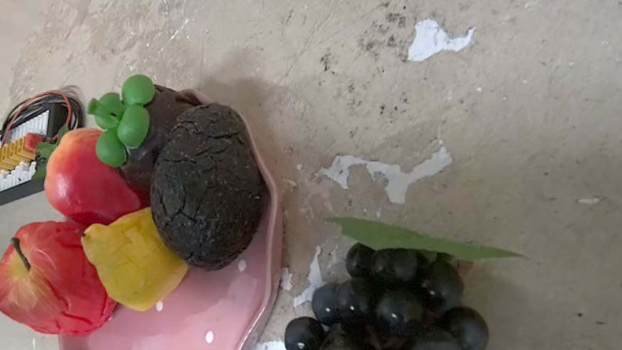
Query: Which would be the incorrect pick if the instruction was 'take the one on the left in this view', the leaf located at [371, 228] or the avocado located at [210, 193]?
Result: the leaf
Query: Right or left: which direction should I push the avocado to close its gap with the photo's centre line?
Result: right
